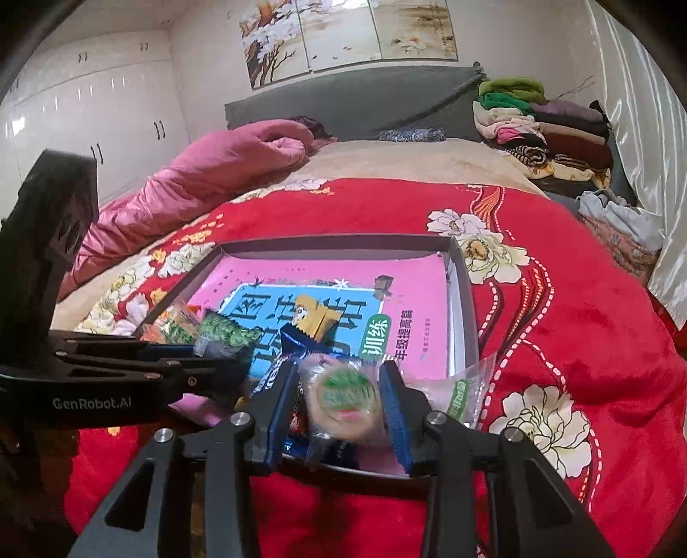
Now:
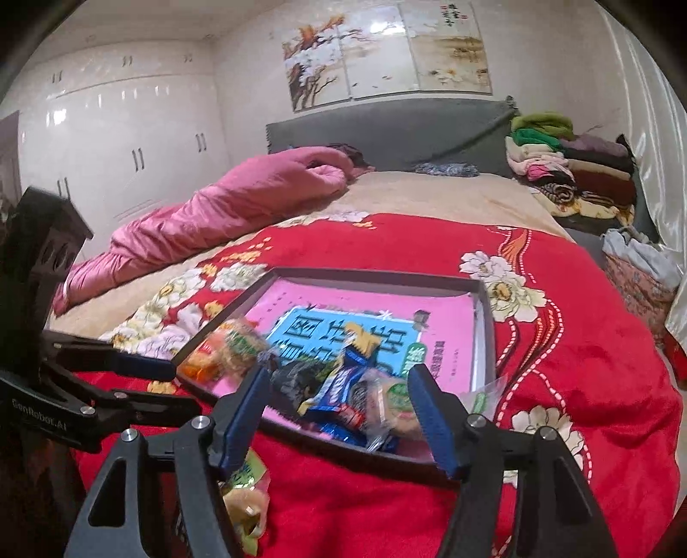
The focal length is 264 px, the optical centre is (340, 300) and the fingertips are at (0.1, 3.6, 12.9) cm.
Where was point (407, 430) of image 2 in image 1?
[357, 434]
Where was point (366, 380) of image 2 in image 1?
[302, 370]
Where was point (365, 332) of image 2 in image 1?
[320, 305]
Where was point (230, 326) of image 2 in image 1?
[169, 313]
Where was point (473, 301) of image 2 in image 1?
[444, 262]
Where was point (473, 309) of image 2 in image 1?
[444, 270]
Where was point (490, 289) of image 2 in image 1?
[464, 247]
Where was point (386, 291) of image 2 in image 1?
[343, 257]
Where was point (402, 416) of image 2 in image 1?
[345, 418]
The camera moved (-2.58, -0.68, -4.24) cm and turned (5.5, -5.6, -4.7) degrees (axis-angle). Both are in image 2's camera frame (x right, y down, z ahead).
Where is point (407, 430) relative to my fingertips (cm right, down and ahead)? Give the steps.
Same point in image 1: (357, 434)
Lens distortion: too large to triangulate
Depth by eye ≈ 14.2 cm
Right of the camera ≈ 4.0 cm
Down from the camera ≈ 7.8 cm
From the fingertips = (right, down, depth) − fingertips = (4.0, 7.8, 14.2) − (0.1, 3.6, 12.9) = (3.9, 4.2, 1.3) cm
Between the fingers? no
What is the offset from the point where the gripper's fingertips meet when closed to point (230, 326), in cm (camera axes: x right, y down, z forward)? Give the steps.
Same point in image 1: (169, 313)
Lens distortion: too large to triangulate
Depth by eye ≈ 28.6 cm
Right of the camera ≈ -12.8 cm
Down from the camera ≈ 3.0 cm
From the fingertips = (right, down, depth) − fingertips = (-12.8, 3.0, 28.6) − (0.1, 3.6, 12.9) = (-12.9, -0.6, 15.7) cm
Between the fingers? no
